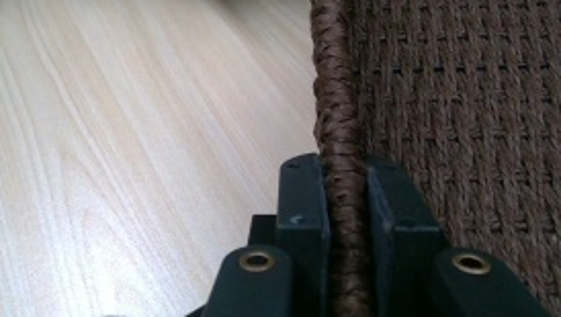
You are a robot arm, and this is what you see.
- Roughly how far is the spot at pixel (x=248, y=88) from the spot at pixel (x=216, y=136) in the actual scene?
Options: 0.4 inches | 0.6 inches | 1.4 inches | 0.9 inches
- 1.4 inches
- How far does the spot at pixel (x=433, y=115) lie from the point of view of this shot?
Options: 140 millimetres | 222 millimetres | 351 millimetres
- 222 millimetres
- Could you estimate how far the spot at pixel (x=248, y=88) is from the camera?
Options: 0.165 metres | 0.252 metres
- 0.252 metres
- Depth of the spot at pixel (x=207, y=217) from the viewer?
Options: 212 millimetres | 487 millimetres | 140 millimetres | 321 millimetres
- 212 millimetres
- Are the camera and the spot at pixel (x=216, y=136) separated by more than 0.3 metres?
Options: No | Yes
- No
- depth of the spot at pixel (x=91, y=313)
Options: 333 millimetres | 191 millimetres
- 191 millimetres
